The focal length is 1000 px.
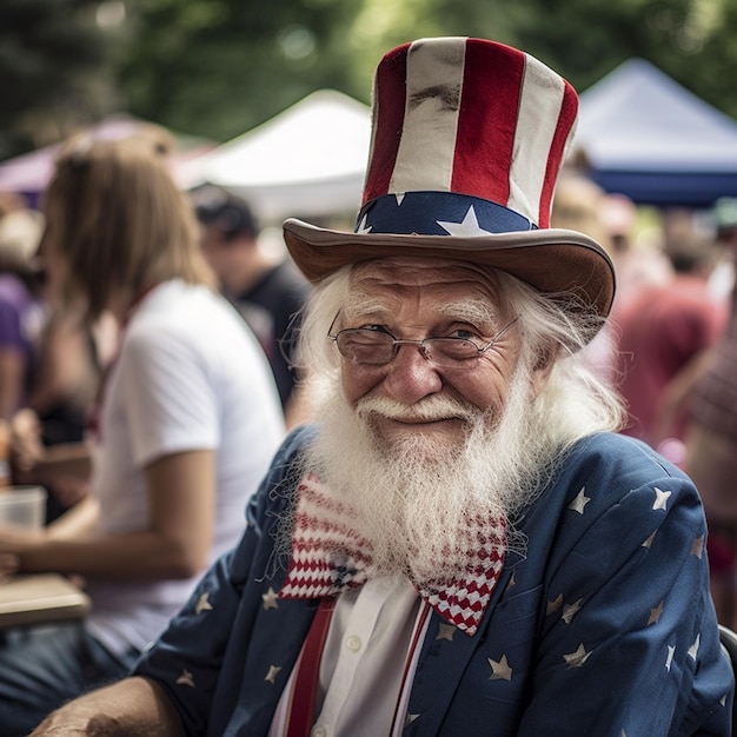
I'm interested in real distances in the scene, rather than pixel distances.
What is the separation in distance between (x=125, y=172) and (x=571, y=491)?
173 centimetres

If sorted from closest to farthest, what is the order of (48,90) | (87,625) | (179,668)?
(179,668) < (87,625) < (48,90)

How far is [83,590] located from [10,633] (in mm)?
217

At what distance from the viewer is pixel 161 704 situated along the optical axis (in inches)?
77.4

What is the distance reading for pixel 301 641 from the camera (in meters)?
1.82

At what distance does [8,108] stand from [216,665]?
2003 cm

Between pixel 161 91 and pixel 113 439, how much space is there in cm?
2140

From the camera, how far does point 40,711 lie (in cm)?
252

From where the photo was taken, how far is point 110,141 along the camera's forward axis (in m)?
2.93

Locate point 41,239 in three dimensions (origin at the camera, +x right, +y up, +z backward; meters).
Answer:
(-1.00, 0.40, -3.06)

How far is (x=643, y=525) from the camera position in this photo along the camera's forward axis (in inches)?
60.9

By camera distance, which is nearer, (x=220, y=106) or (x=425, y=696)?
(x=425, y=696)

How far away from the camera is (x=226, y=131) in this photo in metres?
21.2

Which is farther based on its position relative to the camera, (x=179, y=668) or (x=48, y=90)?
(x=48, y=90)

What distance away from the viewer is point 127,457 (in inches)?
105

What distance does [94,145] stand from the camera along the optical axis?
290 cm

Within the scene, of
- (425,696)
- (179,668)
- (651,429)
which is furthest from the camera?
(651,429)

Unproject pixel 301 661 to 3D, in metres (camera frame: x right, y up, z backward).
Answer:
(-0.12, -0.53, -1.80)

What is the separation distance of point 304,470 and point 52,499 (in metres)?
2.45

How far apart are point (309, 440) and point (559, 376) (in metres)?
0.53

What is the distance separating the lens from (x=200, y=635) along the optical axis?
6.56 ft

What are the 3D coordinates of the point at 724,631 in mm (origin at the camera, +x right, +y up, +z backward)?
(628, -464, -1763)

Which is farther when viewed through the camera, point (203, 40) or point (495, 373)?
point (203, 40)
